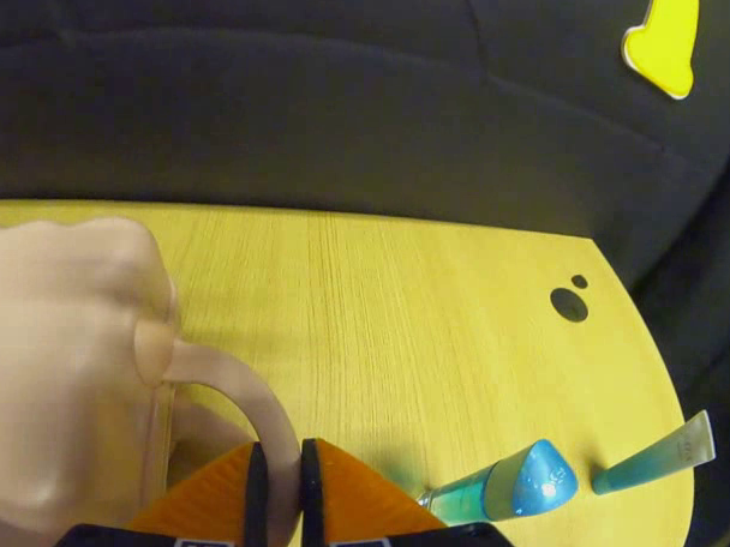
From the viewpoint of this photo, pixel (93, 179) is 32.2 centimetres away.
From the lens, the wooden table at (383, 307) is about 35.9 centimetres away.
As the crow flies, the wooden table at (383, 307) to the blue cap at (525, 487) is 24.8 centimetres.
Between pixel (207, 103) and the blue cap at (525, 487), the more distant from the lens is pixel (207, 103).
